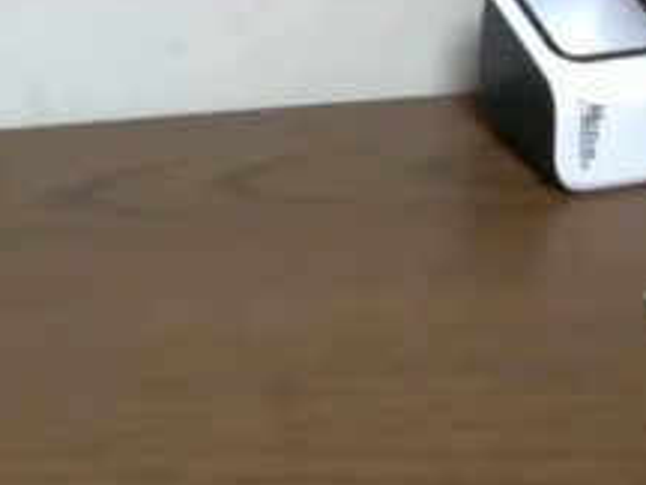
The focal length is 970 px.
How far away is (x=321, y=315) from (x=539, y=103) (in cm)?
17.6

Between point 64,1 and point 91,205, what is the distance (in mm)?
141

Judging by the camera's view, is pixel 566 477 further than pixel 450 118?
No

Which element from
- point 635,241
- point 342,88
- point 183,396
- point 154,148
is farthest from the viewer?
point 342,88

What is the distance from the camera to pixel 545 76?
0.50m

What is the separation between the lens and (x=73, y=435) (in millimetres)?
355

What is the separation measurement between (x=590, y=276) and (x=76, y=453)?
24.3 centimetres

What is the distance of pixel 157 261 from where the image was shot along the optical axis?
0.46m

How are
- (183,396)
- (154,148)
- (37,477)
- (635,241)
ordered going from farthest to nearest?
(154,148), (635,241), (183,396), (37,477)

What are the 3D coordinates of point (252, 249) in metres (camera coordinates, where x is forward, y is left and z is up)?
(0.474, 0.036, -0.004)

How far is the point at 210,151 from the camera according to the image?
1.864ft

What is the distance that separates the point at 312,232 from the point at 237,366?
0.11 meters

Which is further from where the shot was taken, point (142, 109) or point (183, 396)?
point (142, 109)

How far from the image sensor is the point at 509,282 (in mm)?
450

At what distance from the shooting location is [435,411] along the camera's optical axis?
1.224ft

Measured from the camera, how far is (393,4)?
607 mm

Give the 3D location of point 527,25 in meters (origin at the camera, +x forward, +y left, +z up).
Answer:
(0.523, -0.103, 0.112)

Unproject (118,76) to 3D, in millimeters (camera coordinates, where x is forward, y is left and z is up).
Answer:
(596, 129, 103)

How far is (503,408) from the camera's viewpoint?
37.6 cm

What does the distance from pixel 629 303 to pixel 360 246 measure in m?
0.12

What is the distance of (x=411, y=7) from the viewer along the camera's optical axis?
609 mm

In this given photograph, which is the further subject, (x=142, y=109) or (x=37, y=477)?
(x=142, y=109)
